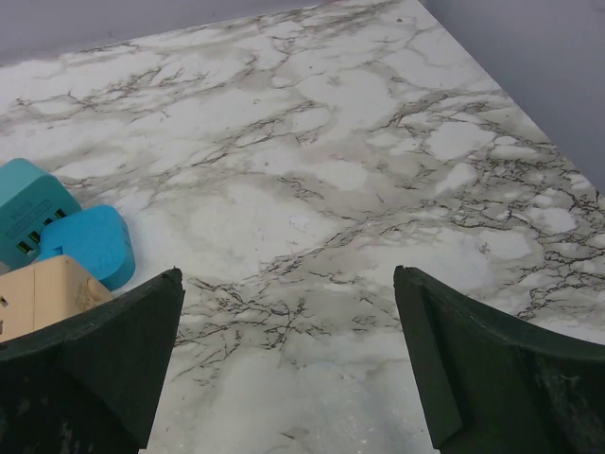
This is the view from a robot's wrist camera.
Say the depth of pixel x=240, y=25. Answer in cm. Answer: That's 43.9 centimetres.
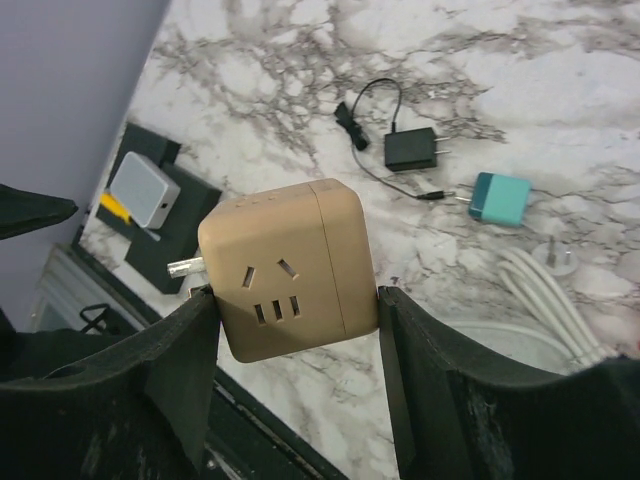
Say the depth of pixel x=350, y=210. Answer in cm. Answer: That's 13.1 centimetres.
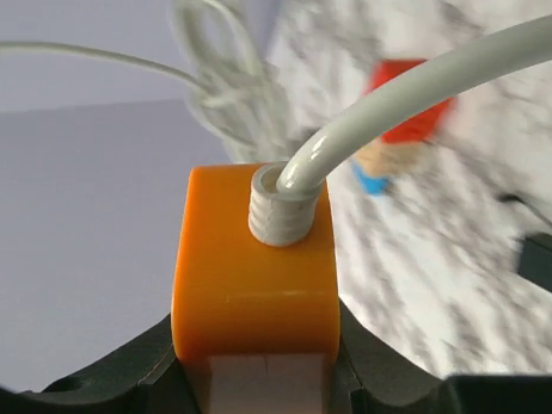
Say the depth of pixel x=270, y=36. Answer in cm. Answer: That's 88.2 centimetres.
